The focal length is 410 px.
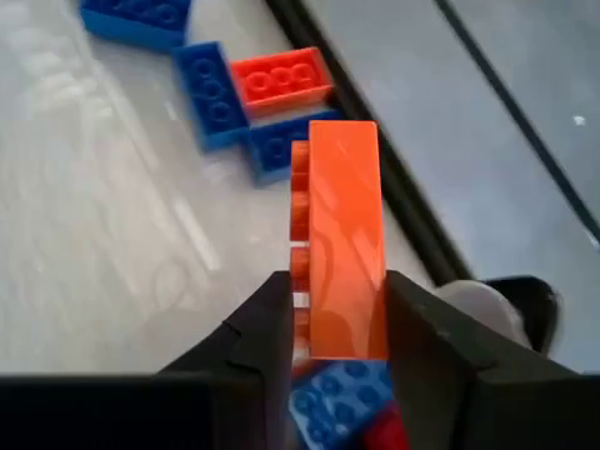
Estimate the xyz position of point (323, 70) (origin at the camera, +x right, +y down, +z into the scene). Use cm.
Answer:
(1.6, -10.7, 28.3)

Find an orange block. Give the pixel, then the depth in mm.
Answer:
(341, 255), 103 mm

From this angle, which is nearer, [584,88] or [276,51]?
[276,51]

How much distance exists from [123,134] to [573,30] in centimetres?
222.3

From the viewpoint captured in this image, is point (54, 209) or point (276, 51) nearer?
point (54, 209)

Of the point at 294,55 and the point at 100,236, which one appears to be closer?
the point at 100,236

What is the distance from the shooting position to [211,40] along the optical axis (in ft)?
0.946

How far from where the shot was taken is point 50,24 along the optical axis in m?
0.257

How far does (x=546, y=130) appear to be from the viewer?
5.327 feet

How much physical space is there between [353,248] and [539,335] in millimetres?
228

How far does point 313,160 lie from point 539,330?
23.8 centimetres

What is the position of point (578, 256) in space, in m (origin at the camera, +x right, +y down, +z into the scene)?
(1.020, 0.117, 1.509)

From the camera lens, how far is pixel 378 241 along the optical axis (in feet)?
0.344

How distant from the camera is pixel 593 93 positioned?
1.762 meters

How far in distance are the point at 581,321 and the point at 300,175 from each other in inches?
66.58

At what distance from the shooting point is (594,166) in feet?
5.420

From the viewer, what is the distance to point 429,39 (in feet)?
5.114

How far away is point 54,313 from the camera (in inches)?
8.60
